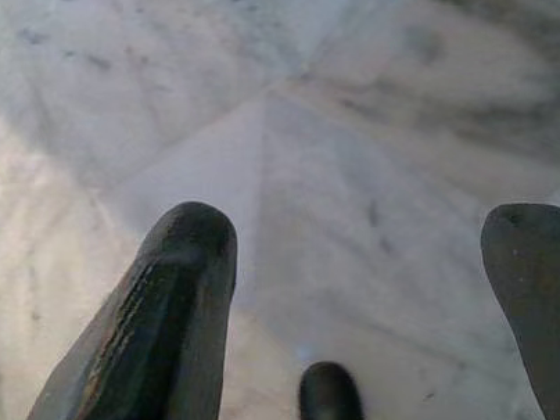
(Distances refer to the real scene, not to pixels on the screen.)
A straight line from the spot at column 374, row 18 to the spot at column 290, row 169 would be 0.22 meters long.
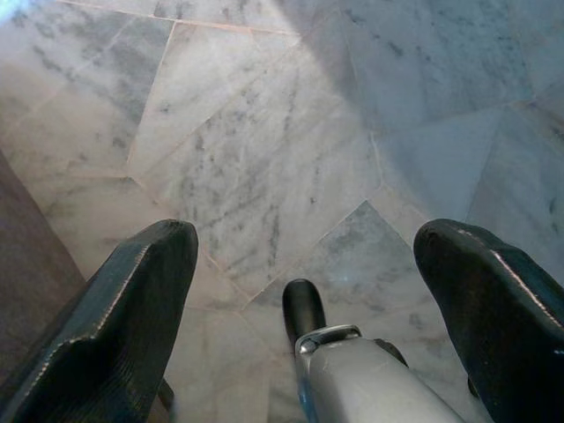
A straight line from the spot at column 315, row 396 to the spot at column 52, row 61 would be 0.79 meters long.
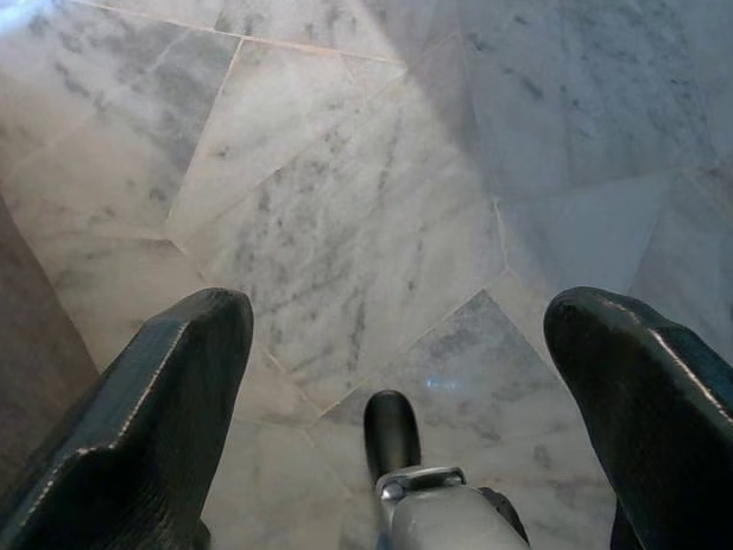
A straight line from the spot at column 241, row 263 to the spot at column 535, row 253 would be 0.41 meters long.
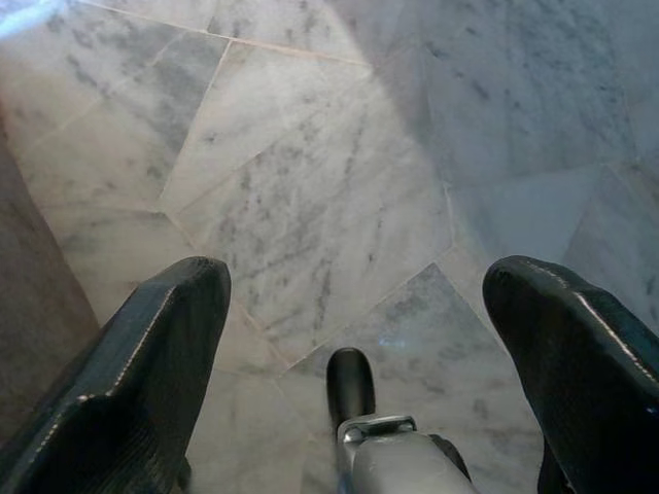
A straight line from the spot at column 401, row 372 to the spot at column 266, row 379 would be 0.21 meters long.
